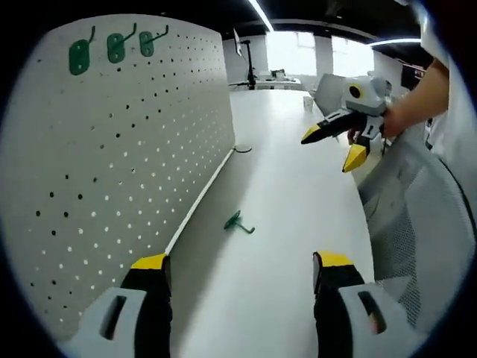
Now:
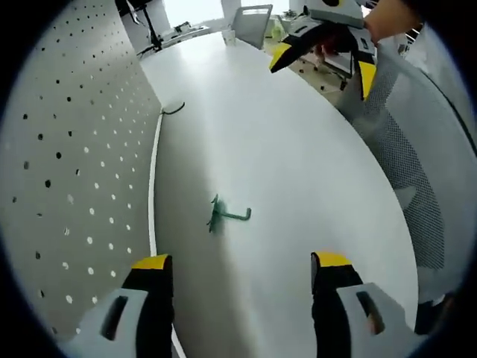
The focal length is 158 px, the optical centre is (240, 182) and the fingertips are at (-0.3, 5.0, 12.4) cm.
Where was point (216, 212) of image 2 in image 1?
[233, 221]
